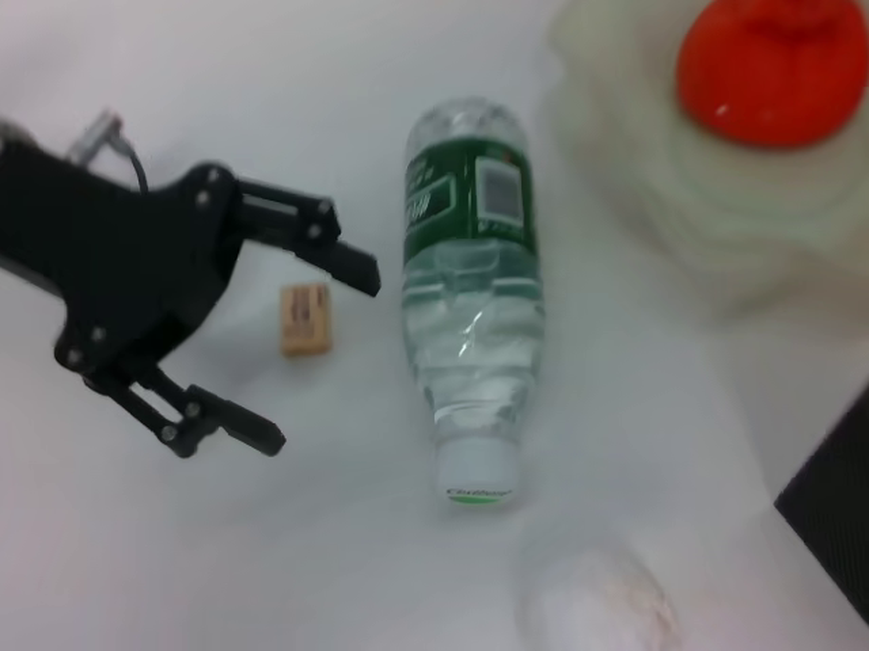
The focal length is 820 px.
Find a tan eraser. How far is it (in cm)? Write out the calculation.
Location: (306, 319)
Edges: (280, 320), (330, 320)
Span in the image = 330 - 280 = 50 px
True span ~ 2.4 cm
Depth = focal length * true span / span in the image = 820 * 2.4 / 50 = 39.4 cm
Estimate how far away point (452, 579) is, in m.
0.323
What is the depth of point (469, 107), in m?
0.370
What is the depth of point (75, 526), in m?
0.353
